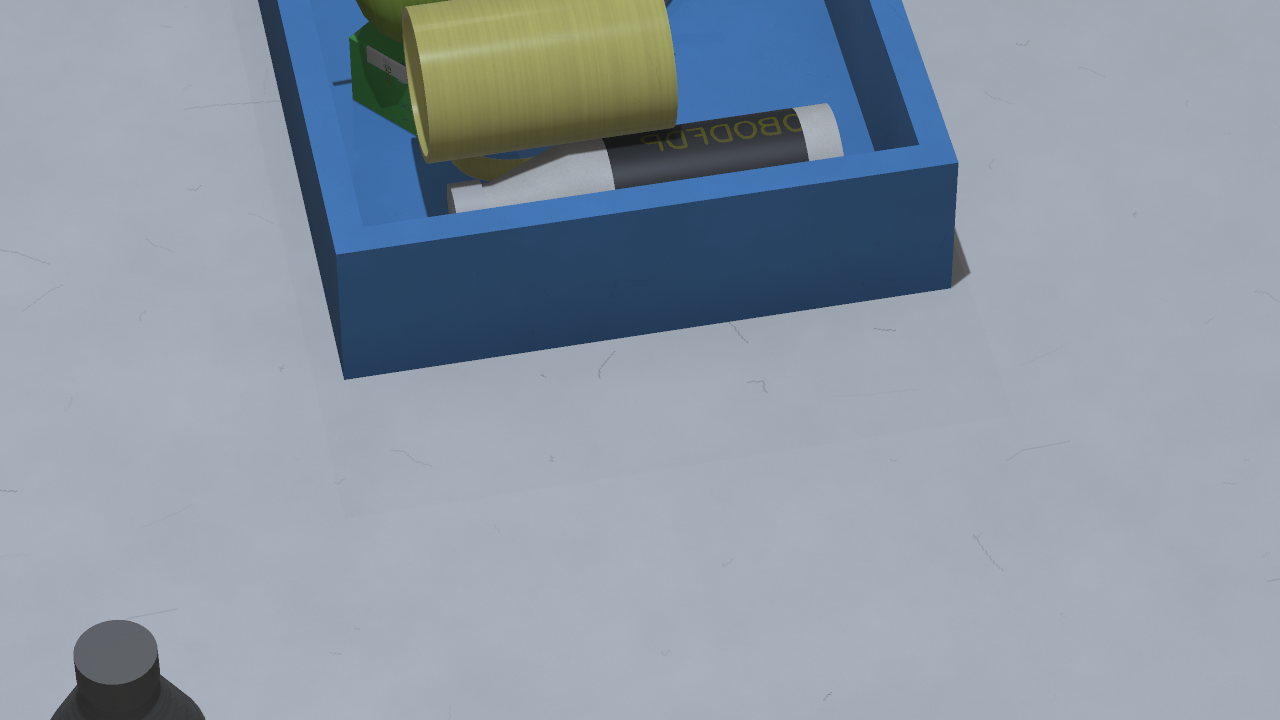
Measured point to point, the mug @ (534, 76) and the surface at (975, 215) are 0.21 m apart.
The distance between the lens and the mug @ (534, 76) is 2.15 m.
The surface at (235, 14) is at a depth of 2.32 m.
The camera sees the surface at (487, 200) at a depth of 2.18 m.
